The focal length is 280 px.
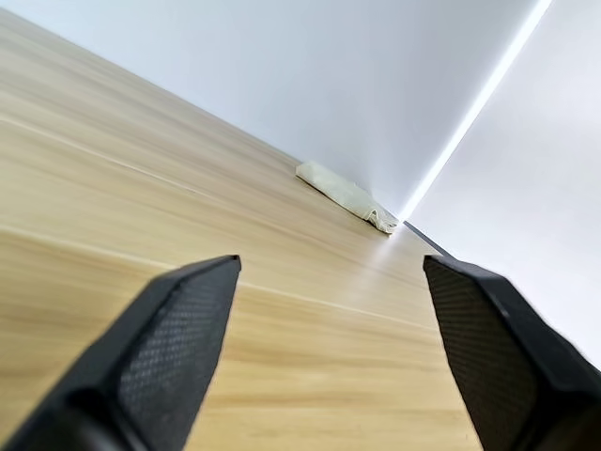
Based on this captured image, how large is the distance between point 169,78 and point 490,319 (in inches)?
27.46

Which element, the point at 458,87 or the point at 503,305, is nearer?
the point at 503,305

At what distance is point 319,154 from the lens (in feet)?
2.492

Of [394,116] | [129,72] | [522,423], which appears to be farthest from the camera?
[394,116]

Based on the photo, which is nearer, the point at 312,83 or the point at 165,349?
the point at 165,349

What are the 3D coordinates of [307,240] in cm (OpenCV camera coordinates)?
(0.1, -0.1, 33.6)

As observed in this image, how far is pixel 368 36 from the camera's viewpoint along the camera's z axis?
643 millimetres

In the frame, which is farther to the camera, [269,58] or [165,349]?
[269,58]

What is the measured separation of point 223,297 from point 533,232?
80.8 cm

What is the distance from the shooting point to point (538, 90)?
0.723m

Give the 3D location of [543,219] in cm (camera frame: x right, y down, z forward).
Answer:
(55.0, -5.1, 66.2)

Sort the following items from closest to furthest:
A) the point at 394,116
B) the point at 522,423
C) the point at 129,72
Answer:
the point at 522,423 → the point at 129,72 → the point at 394,116

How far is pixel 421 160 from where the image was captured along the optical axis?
856 millimetres

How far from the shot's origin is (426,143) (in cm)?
83.3

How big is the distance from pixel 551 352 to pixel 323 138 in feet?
2.432

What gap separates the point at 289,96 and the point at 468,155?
1.765ft

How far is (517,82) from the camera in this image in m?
0.760

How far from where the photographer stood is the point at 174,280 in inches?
2.65

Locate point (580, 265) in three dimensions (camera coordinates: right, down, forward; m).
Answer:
(0.567, 0.050, 0.585)

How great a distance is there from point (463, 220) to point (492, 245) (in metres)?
0.104

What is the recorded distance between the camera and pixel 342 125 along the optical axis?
0.732 m

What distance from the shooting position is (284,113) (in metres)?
0.676

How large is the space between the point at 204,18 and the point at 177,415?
685mm
